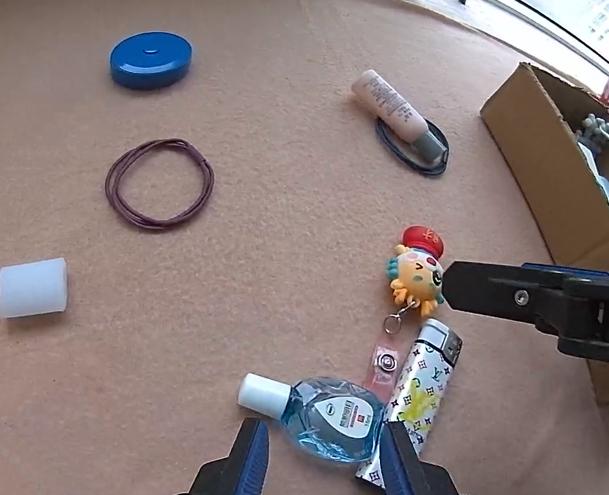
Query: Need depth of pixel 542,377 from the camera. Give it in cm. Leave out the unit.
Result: 19
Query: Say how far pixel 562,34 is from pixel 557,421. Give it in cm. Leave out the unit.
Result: 83
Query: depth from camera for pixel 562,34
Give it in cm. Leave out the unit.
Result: 63
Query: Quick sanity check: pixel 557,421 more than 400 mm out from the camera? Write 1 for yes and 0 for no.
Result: 0
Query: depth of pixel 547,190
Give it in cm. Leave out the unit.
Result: 24
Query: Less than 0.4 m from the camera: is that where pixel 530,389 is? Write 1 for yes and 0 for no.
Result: 1
